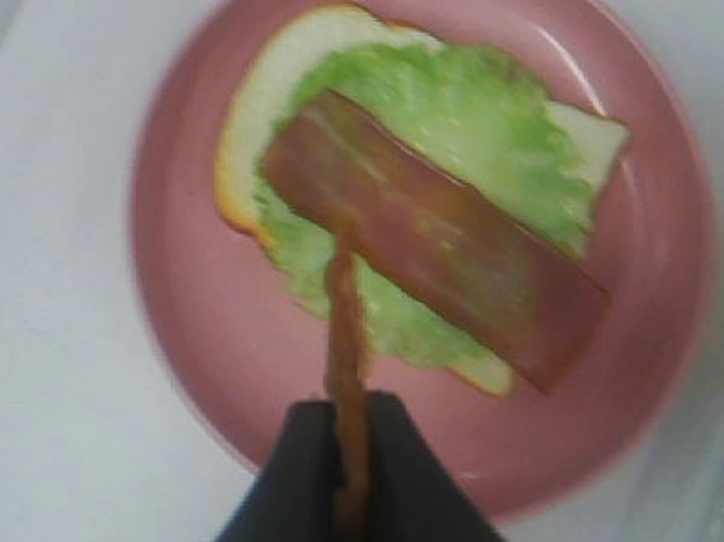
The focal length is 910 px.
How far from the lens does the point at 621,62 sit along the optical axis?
1.094ft

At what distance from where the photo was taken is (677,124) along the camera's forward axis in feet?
1.064

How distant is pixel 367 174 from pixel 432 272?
0.138ft

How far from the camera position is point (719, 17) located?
14.17 inches

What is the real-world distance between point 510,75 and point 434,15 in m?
0.044

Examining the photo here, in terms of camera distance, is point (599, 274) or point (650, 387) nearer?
point (650, 387)

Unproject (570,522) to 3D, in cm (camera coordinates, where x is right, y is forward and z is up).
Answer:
(7.6, 34.1, -9.2)

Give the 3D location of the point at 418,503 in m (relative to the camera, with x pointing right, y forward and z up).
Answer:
(0.005, 0.090, -0.023)

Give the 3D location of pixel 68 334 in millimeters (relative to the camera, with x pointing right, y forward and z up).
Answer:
(-112, 346, -24)

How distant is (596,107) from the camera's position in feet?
1.126

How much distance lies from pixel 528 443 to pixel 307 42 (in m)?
0.166

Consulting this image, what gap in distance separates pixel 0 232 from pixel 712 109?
0.280 meters

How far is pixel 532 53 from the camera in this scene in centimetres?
34.9

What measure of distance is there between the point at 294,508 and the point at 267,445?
23.6 cm

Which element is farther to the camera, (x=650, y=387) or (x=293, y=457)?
(x=650, y=387)

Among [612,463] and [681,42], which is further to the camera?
[681,42]

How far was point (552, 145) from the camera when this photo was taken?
32.7 centimetres

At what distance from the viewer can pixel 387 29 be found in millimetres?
333

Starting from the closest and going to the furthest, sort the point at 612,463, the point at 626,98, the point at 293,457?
the point at 293,457, the point at 612,463, the point at 626,98

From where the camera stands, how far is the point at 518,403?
339 mm

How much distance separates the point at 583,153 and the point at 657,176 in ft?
0.102

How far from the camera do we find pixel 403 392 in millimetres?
340

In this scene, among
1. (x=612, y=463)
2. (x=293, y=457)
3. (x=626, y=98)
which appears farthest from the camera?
(x=626, y=98)
